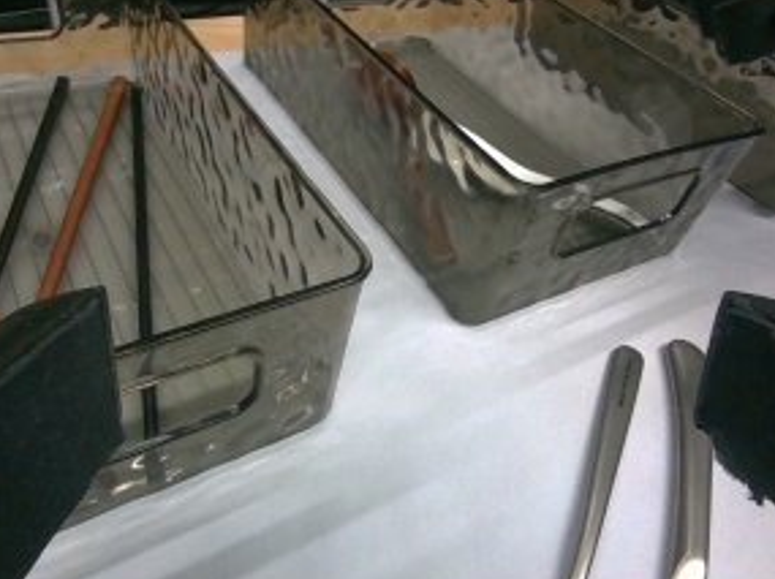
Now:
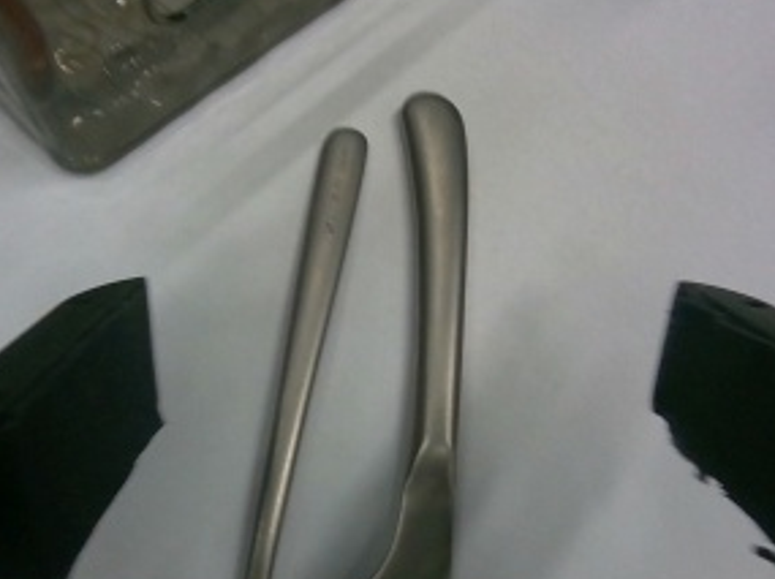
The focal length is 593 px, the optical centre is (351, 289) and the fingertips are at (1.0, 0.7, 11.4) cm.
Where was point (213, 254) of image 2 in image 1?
[540, 396]
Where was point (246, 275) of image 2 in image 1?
[561, 415]
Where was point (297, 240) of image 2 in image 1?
[595, 404]
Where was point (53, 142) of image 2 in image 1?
[447, 299]
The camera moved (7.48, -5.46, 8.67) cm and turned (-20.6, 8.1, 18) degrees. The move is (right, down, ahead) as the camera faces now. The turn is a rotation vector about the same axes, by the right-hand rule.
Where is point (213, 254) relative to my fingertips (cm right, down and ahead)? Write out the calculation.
Match in image 1: (540, 396)
Lens distortion: small
Without the rotation = (540, 396) rotated by (20.6, -8.1, -18) degrees = (444, 134)
Shift in x = 444 - 213 = 231 px
Pixels from centre = 444 - 351 = 93 px
Depth = (focal length * move right - pixels from centre * move ahead) / shift = (593 * 7.48 - 93 * 8.67) / 231 = (4435.64 - 806.31) / 231 = 3629.33 / 231 = 15.7 cm
Right of the camera = (x - centre x) * depth / focal length = (213 - 351) * 15.7 / 593 = -3.7 cm
Down from the camera = (y - centre y) * depth / focal length = (254 - 289) * 15.7 / 593 = -0.9 cm
Offset = (right, down, depth) - fingertips = (-3.7, -0.9, 15.7) - (1.0, 0.7, 11.4) = (-4.7, -1.6, 4.3) cm
Would closing now pinch that exact spot? no
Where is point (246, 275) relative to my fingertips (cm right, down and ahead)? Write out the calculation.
Match in image 1: (561, 415)
Lens distortion: small
Without the rotation = (561, 415) rotated by (20.6, -8.1, -18) degrees = (467, 146)
Shift in x = 467 - 246 = 221 px
Pixels from centre = 467 - 351 = 116 px
Depth = (focal length * move right - pixels from centre * move ahead) / shift = (593 * 7.48 - 116 * 8.67) / 221 = (4435.64 - 1005.72) / 221 = 3429.92 / 221 = 15.5 cm
Right of the camera = (x - centre x) * depth / focal length = (246 - 351) * 15.5 / 593 = -2.7 cm
Down from the camera = (y - centre y) * depth / focal length = (275 - 289) * 15.5 / 593 = -0.4 cm
Offset = (right, down, depth) - fingertips = (-2.7, -0.4, 15.5) - (1.0, 0.7, 11.4) = (-3.7, -1.1, 4.1) cm
Would closing now pinch that exact spot? no
